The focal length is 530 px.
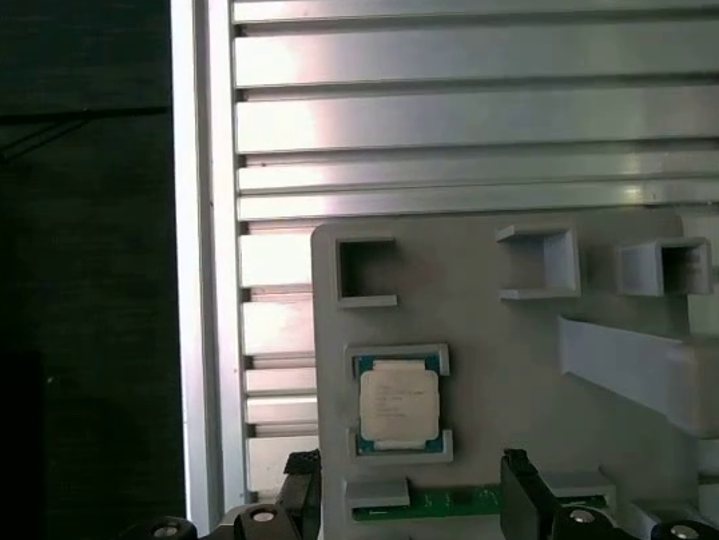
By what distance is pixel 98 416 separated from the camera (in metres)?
1.176

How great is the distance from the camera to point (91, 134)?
120.3 centimetres

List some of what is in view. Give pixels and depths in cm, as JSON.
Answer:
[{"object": "grey holder", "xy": [527, 366], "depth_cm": 30.4}, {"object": "green circuit strip", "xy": [424, 507], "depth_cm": 28.4}, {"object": "cpu", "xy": [400, 404], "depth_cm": 29.0}]

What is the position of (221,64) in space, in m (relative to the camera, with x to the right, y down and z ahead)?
(-0.083, -0.124, 0.319)

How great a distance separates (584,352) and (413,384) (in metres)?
0.092

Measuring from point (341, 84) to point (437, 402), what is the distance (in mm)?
194

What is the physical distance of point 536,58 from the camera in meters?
0.313

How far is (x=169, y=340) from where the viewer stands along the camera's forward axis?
46.53 inches

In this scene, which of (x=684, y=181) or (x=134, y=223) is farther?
(x=134, y=223)

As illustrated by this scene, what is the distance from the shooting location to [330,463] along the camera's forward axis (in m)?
0.305

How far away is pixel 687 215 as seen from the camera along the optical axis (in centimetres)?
30.8

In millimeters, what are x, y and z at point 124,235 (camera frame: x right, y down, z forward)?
(-521, -76, 1194)

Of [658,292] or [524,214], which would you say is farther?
[524,214]

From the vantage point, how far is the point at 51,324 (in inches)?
46.79

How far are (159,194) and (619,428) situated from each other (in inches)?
43.50

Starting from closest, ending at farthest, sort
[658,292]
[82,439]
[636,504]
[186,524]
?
[186,524]
[658,292]
[636,504]
[82,439]

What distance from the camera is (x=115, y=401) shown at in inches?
46.33

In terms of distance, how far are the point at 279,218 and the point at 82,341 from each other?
1050mm
